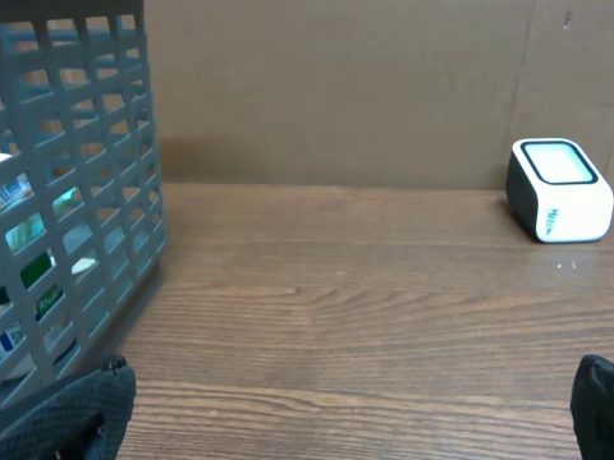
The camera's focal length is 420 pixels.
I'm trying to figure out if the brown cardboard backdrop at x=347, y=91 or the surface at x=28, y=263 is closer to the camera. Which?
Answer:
The surface at x=28, y=263.
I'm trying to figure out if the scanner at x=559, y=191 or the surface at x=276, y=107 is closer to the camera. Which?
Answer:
The scanner at x=559, y=191.
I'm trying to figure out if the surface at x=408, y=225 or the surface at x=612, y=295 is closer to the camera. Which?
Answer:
The surface at x=612, y=295.
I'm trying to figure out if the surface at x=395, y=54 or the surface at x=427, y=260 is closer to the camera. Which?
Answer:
The surface at x=427, y=260.
